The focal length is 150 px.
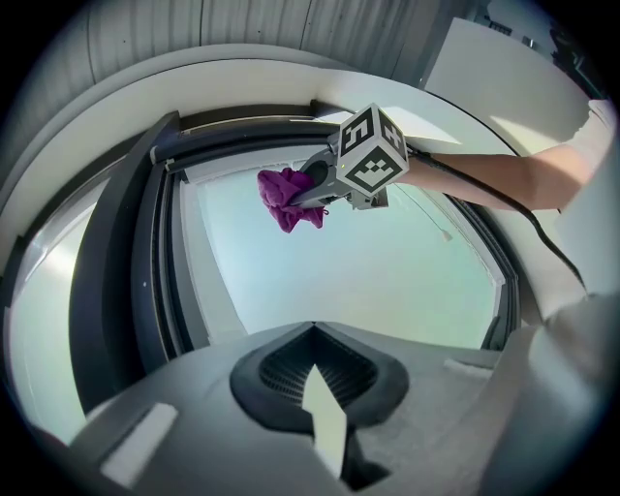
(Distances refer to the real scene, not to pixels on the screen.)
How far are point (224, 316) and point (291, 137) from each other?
0.399 metres

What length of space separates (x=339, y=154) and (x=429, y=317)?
32.6 centimetres

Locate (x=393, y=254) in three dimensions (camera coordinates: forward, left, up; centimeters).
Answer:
(28.5, -16.9, -1.1)

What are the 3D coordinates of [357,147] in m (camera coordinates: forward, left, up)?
(0.134, -0.047, 0.108)

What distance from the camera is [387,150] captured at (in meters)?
0.124

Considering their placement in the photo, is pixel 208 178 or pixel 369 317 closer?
pixel 369 317

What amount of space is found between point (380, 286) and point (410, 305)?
74mm

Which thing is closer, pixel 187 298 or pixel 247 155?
pixel 187 298

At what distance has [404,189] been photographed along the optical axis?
45.9 centimetres

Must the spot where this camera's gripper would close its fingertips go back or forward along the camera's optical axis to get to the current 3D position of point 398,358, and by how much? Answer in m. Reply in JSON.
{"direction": "back", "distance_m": 0.056}

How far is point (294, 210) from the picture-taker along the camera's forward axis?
0.782ft

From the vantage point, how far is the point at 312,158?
235mm

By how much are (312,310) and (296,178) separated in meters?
0.216

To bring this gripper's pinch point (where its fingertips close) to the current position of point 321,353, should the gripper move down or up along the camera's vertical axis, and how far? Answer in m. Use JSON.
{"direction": "down", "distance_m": 0.022}

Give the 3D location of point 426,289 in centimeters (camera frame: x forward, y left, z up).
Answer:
(25.9, -24.0, -8.5)

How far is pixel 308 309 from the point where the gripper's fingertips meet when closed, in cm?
9.4

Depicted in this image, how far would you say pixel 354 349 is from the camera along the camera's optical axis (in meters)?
0.067

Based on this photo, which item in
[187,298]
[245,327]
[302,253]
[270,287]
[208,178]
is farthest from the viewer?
[208,178]

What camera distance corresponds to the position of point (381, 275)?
252 millimetres

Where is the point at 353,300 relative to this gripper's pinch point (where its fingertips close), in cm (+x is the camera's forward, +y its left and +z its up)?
(10.7, -5.4, -2.8)

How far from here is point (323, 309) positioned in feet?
0.660

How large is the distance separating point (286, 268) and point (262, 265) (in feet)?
0.122

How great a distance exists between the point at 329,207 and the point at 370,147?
7.60 inches

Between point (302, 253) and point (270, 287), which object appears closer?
point (270, 287)

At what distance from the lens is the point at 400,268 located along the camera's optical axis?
0.885 feet

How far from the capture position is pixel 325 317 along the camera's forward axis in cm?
19.5

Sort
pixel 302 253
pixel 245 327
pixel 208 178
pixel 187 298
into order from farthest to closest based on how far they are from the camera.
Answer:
pixel 208 178 → pixel 302 253 → pixel 245 327 → pixel 187 298
